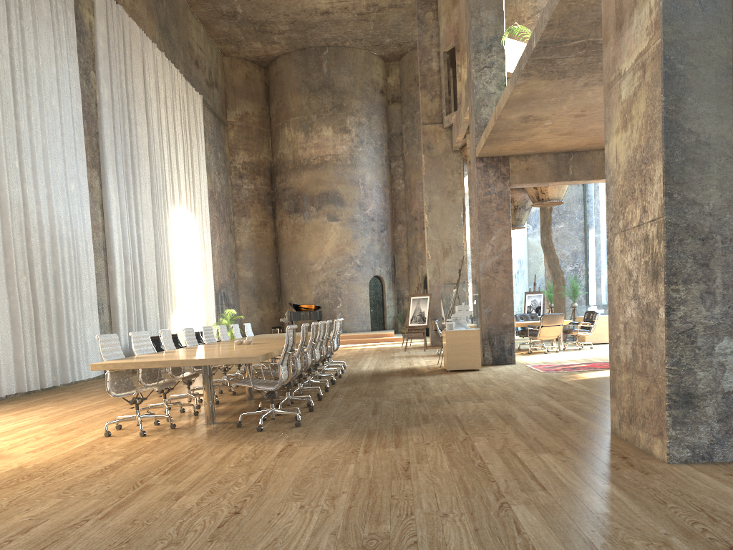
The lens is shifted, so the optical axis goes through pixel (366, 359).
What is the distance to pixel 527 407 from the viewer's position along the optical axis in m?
6.84

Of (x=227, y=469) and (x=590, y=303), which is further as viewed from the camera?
(x=590, y=303)

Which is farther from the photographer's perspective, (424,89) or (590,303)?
(590,303)

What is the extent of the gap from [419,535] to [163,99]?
1768 centimetres

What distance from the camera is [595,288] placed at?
28.9 meters

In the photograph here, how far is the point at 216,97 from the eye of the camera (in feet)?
77.9

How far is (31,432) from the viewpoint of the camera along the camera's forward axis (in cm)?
679

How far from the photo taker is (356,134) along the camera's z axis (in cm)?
2507

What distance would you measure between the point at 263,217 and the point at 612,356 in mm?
22825

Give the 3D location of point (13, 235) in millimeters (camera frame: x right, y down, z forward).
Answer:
(-5819, -2048, 10384)

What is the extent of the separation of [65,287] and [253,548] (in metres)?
10.5

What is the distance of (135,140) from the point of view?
51.1ft

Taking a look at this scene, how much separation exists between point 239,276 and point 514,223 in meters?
11.3

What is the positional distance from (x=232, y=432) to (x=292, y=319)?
58.2ft

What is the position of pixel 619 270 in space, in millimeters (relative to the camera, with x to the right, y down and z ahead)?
(1984, -703, 4933)

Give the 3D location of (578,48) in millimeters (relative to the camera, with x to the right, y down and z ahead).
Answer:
(2304, -3383, 6828)

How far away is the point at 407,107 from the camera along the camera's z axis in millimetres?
25916

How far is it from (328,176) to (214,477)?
72.3 feet

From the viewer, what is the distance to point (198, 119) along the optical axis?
2079 cm

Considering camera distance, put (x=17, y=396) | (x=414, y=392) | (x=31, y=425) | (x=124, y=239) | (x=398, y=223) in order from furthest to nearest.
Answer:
(x=398, y=223)
(x=124, y=239)
(x=17, y=396)
(x=414, y=392)
(x=31, y=425)

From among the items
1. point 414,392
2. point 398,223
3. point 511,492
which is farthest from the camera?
point 398,223

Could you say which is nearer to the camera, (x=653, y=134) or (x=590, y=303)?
(x=653, y=134)

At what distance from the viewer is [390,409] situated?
23.4 ft
